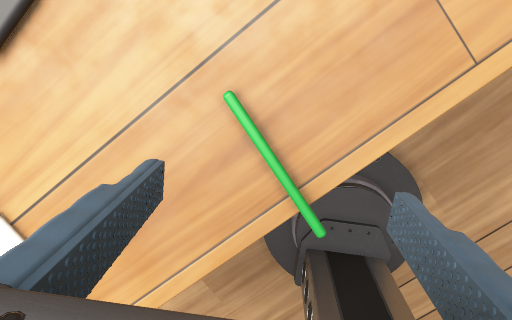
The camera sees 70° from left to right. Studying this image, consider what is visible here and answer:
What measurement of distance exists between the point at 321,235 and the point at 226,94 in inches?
6.08

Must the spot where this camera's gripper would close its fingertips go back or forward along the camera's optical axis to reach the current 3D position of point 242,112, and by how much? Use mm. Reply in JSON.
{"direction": "forward", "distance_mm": 104}

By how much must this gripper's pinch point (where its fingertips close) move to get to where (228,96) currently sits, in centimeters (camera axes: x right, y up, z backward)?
(-3.5, 7.4, -10.0)

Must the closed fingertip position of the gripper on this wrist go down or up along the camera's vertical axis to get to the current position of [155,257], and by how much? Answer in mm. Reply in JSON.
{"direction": "down", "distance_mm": 77}

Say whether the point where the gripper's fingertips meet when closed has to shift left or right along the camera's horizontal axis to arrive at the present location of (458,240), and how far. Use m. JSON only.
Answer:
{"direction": "right", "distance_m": 0.071}

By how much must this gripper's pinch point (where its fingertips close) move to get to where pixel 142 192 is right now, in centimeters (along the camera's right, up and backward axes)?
(-6.4, 0.5, 3.8)

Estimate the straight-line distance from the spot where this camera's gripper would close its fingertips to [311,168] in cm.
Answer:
13.0

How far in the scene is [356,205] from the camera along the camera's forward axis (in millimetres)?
976

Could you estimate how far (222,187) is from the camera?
1.117 feet

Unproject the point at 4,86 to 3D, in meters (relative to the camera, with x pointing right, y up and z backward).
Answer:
(-0.224, 0.065, -0.325)

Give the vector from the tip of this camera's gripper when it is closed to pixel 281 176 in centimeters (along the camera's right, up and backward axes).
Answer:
(1.1, 0.5, -11.7)

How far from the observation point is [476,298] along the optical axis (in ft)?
0.393

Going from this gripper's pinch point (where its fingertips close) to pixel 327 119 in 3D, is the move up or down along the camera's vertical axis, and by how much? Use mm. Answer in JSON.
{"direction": "up", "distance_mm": 55}

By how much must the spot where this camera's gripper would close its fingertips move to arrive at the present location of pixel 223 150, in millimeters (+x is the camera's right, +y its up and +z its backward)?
(-41, 29, -124)

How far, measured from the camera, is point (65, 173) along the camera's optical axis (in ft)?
1.131

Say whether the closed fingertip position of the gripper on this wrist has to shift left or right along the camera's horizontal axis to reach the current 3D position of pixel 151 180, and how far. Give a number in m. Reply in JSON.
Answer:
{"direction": "left", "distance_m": 0.064}

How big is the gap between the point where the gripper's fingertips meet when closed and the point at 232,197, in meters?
0.141

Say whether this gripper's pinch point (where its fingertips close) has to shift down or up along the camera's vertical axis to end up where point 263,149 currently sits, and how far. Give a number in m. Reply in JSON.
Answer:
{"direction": "up", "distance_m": 0.029}
